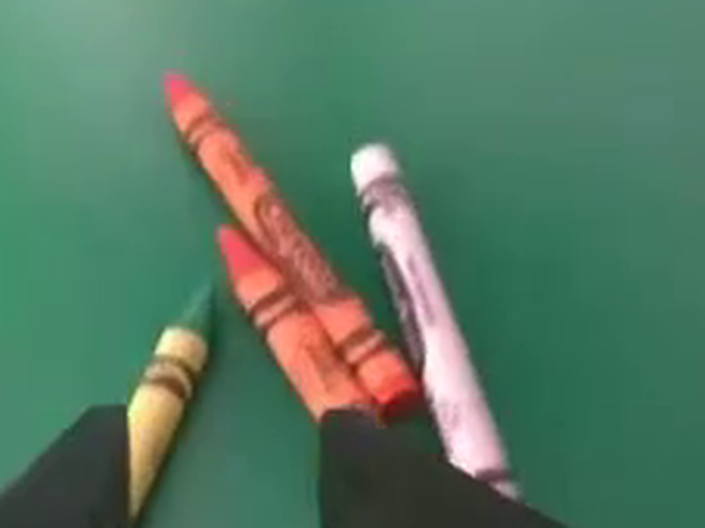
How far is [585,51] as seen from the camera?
22.4 cm

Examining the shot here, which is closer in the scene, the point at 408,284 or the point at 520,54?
the point at 408,284

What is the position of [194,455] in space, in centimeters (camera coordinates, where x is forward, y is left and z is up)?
(16.4, 2.6, -3.1)

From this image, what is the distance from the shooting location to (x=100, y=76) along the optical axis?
22.0 cm

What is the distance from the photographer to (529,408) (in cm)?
17.1

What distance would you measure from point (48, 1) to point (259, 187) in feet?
0.29

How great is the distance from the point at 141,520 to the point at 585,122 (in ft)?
0.38

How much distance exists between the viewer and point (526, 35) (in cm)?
22.7

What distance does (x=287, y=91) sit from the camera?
21.7 cm

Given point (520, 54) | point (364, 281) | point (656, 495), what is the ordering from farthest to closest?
point (520, 54), point (364, 281), point (656, 495)

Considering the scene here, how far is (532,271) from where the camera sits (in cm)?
18.8

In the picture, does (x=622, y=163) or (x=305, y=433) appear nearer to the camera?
(x=305, y=433)

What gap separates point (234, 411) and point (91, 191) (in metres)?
0.06

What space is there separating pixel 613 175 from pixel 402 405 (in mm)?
67

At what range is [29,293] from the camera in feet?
0.60

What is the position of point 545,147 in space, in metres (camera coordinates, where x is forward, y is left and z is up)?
(0.207, -0.036, 0.022)

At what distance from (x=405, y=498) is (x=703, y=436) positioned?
0.10m

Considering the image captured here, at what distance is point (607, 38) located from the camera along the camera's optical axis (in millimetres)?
227

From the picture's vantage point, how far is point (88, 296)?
0.600 ft

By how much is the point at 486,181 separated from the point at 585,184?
0.02 m

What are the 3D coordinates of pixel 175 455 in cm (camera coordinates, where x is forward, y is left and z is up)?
(16.4, 2.9, -3.1)

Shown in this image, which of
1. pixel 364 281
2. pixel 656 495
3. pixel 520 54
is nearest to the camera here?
pixel 656 495
